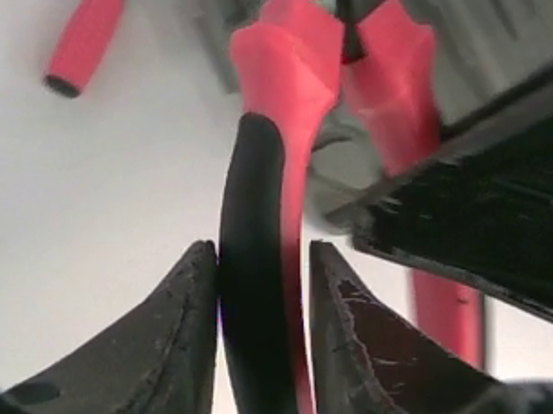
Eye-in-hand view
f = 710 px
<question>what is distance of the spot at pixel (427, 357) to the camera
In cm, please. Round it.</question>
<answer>9 centimetres.</answer>
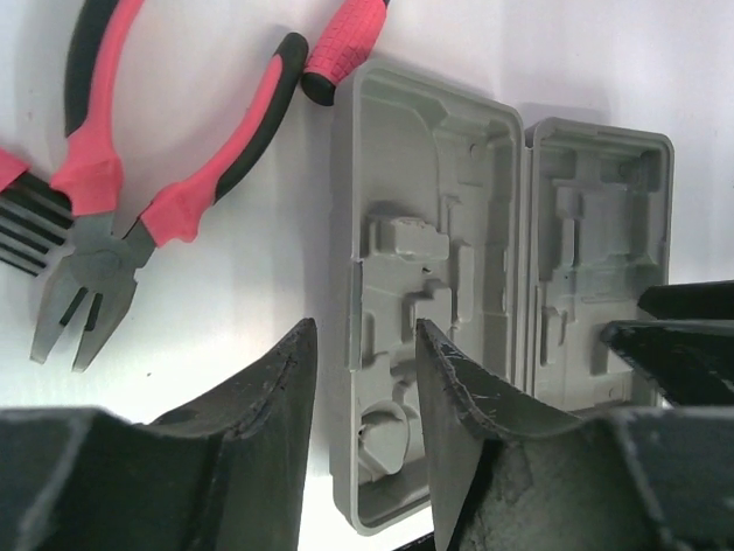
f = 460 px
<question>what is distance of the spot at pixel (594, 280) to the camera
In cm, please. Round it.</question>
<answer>30 centimetres.</answer>
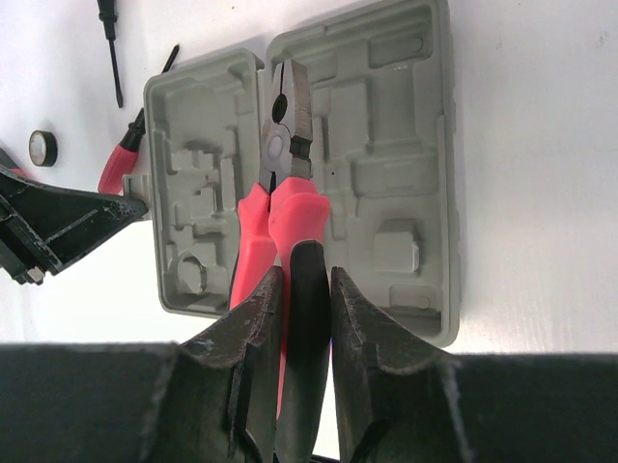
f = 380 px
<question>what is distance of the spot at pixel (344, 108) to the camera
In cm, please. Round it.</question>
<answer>24 centimetres.</answer>
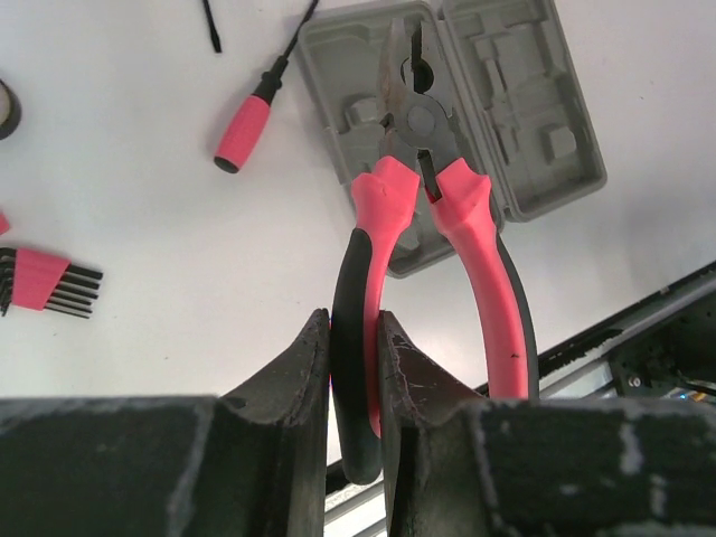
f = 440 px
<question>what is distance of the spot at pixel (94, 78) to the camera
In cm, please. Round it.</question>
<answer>29 centimetres.</answer>
